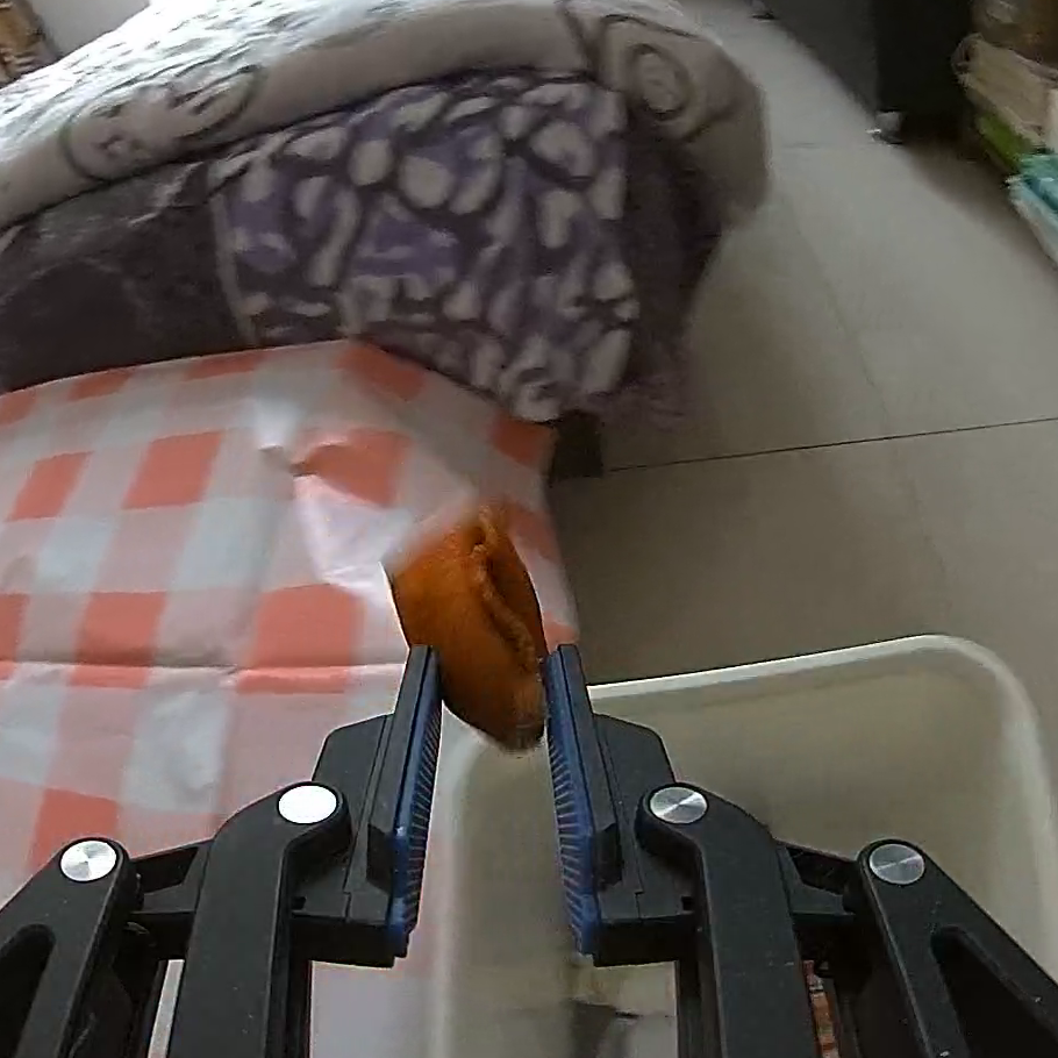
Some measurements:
- width (the orange peel): 2.0 cm
- the orange peel or the white bin farther away: The white bin
- longest extent of the orange peel: 4.0 cm
- spatial distance the white bin located at (999, 735) to the orange peel located at (476, 630): 22.8 cm
